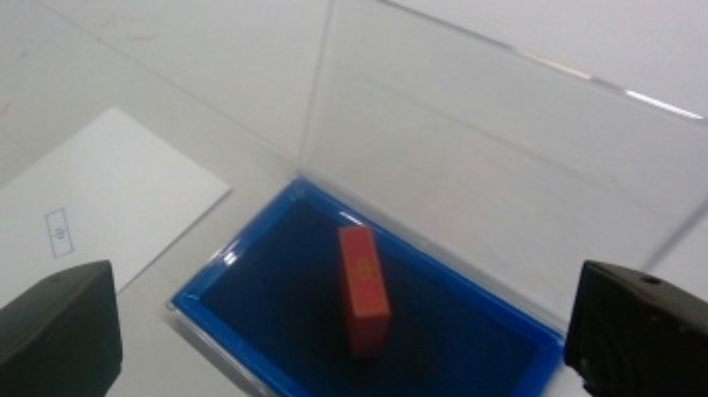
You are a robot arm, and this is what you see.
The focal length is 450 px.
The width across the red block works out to 12 millimeters.
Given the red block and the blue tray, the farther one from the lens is the blue tray.
